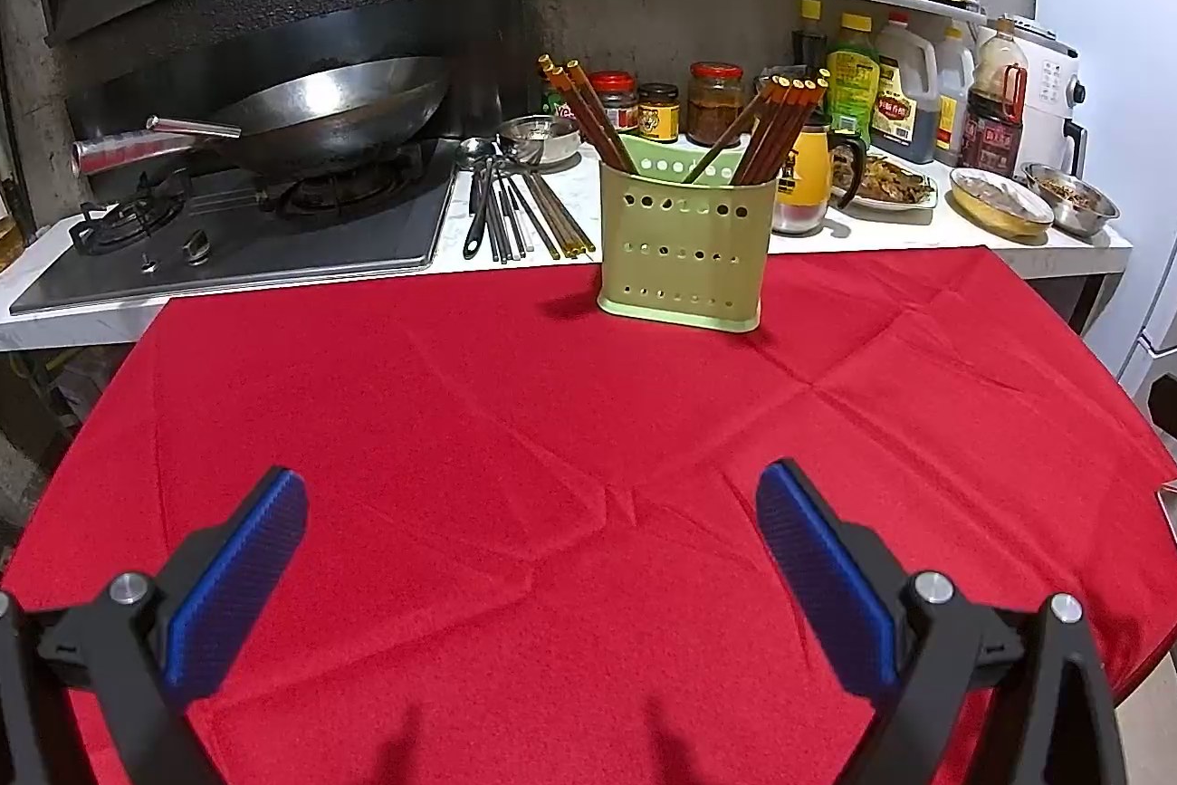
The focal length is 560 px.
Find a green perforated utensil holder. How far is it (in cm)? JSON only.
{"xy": [684, 253], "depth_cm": 41.9}
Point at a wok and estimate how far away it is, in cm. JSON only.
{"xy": [322, 122], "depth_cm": 54.0}
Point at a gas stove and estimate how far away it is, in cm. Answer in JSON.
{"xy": [226, 228], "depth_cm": 68.0}
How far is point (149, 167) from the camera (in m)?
0.859
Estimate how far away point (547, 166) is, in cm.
76.7
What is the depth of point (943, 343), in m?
0.399
